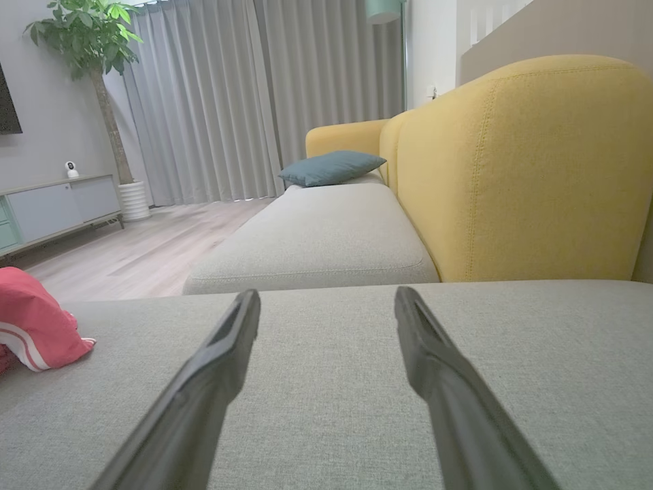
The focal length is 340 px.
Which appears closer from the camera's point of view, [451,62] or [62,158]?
[451,62]

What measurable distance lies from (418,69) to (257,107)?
68.38 inches

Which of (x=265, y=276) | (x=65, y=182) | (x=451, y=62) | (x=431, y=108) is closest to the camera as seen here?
(x=265, y=276)

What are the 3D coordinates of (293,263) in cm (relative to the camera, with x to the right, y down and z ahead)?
(-7.0, 3.9, 70.5)

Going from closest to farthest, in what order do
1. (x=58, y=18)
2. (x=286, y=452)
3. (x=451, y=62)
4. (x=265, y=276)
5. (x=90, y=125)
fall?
1. (x=286, y=452)
2. (x=265, y=276)
3. (x=451, y=62)
4. (x=58, y=18)
5. (x=90, y=125)

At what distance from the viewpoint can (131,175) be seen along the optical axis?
11.148 ft

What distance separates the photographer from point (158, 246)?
231.6 centimetres

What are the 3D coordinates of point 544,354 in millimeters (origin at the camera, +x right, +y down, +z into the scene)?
(199, 100, 298)

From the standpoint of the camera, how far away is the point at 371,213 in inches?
40.05

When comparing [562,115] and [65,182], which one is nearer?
[562,115]

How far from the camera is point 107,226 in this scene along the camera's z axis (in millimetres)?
3206

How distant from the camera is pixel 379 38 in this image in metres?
3.412

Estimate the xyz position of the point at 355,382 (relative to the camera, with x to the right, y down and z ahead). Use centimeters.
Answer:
(2.5, 11.9, 28.3)

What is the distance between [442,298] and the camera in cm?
42.8

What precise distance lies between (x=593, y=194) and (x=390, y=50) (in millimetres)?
3437

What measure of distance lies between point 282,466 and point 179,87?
13.878ft

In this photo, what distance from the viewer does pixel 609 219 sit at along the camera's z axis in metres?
0.536

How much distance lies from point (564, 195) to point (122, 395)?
0.647 metres

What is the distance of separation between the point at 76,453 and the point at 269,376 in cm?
16.0

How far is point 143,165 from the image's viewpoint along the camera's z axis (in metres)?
3.962

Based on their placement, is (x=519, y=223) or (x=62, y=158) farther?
(x=62, y=158)

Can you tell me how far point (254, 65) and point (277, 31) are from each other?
1.270 feet

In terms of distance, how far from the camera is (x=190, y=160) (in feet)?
12.848
